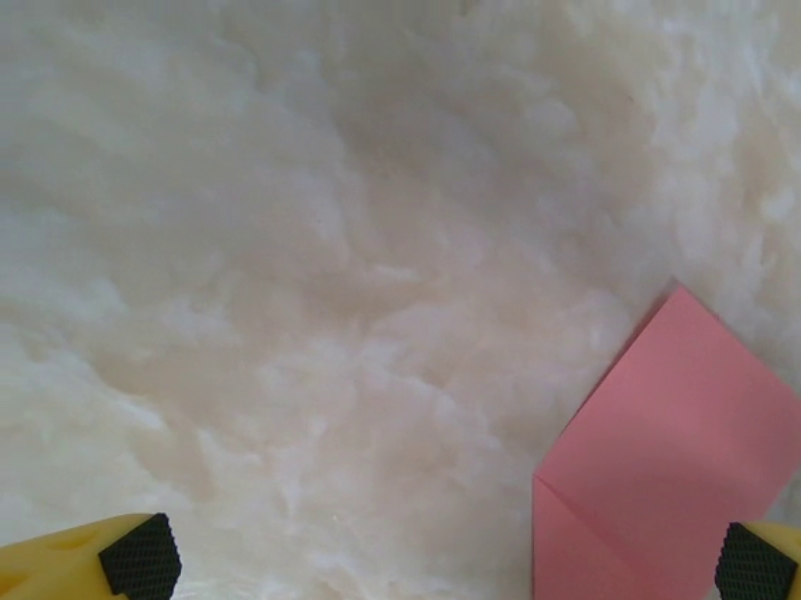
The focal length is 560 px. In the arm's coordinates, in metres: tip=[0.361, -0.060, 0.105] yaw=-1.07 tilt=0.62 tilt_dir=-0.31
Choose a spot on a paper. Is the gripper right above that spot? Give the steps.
Paper: pixel (692, 436)
Going straight down, the gripper lands at: (312, 440)
Gap right in the image: about 0.169 m
Gap up in the image: about -0.014 m
Image right, in the arm's axes = (cos(yaw), sin(yaw)) = (cos(-1.07), sin(-1.07)) = (0.480, -0.877)
Image up, in the arm's axes = (-sin(yaw), cos(yaw)) = (0.877, 0.480)
Move = gap right * image right + gap up * image up = 0.169 * (0.480, -0.877) + (-0.014) * (0.877, 0.480) = (0.069, -0.155) m
Target = tip + move = (0.361, -0.060) + (0.069, -0.155) = (0.430, -0.215) m
Length of the move = sqrt(0.069^2 + (-0.155)^2) = 0.170 m
Lined up (within 0.02 m)? 0.170 >= 0.02, so no
